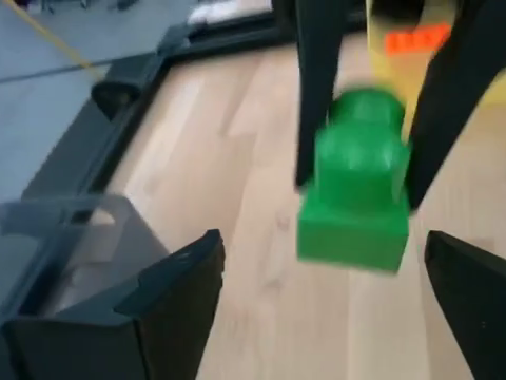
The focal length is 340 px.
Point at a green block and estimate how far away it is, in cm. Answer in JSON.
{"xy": [352, 220], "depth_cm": 9.3}
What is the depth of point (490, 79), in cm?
10.0
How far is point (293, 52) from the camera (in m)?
0.417
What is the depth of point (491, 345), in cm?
7.6
